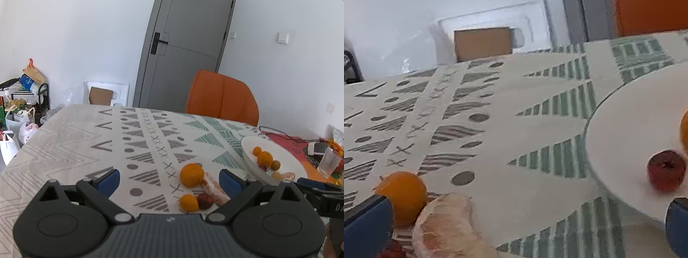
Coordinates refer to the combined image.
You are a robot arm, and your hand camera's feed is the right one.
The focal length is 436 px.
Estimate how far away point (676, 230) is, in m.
0.113
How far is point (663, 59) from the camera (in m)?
0.429
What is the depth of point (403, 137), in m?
0.402
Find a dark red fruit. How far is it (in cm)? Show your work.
Location: (667, 170)
Opposite edges: (666, 149), (666, 193)
Apparent size = 193 − 149 = 44 px
Physical size ≈ 2.6 cm
Depth = focal length × physical size ÷ apparent size = 436 × 2.6 ÷ 44 = 25.8 cm
